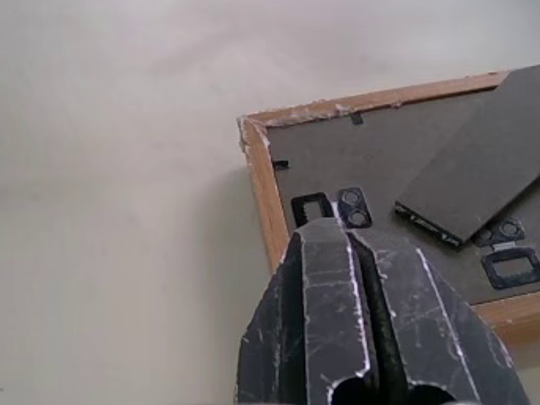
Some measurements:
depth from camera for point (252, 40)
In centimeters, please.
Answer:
32.4 cm
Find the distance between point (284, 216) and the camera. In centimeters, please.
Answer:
22.2 cm
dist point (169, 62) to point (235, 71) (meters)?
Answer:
0.034 m
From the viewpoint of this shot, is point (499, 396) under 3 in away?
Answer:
yes
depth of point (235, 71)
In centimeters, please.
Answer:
30.8 cm
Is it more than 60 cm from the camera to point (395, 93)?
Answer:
no
